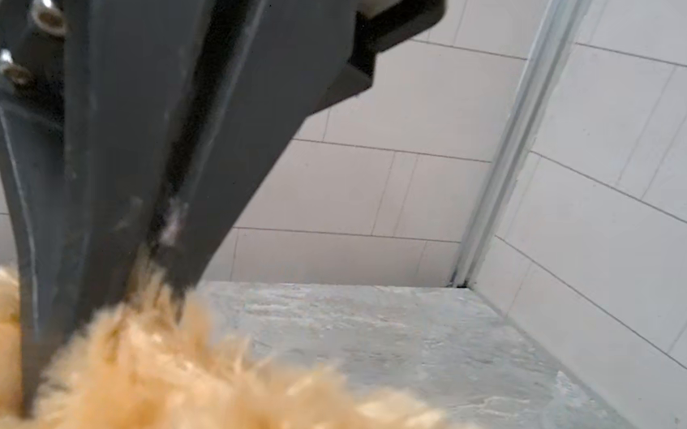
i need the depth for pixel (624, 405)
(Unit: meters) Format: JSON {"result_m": 0.705}
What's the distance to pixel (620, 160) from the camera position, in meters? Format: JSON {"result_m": 0.760}
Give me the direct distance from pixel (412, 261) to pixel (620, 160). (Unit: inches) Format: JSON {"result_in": 11.6}
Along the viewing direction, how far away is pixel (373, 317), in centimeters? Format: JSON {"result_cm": 72.5}
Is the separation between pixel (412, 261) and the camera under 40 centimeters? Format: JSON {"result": false}
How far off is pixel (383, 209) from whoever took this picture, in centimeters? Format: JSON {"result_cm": 86.0}
